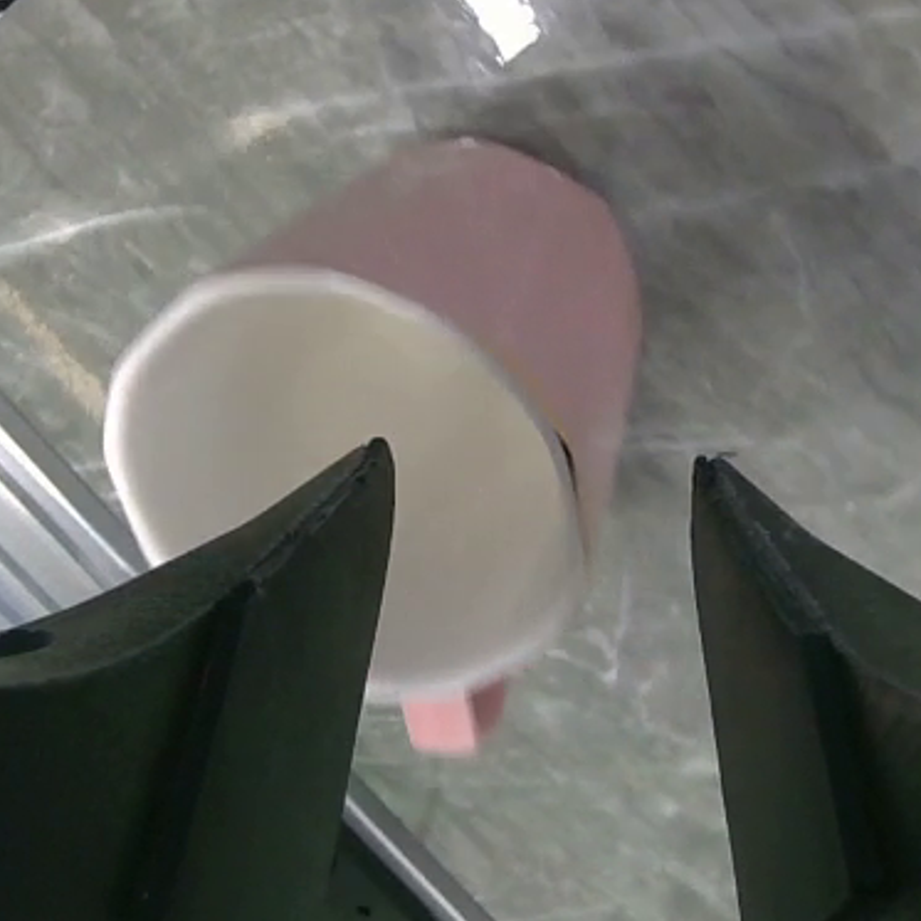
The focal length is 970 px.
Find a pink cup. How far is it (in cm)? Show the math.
Pixel: (443, 309)
Opposite edges: (224, 272), (594, 532)
Apparent span = √((594 − 224)² + (532 − 272)²) = 452 px
Physical span ≈ 6.9 cm
Distance = focal length × physical span / apparent span = 970 × 6.9 / 452 = 14.8 cm
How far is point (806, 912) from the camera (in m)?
0.077
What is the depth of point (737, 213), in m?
0.239
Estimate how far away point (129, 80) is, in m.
0.251
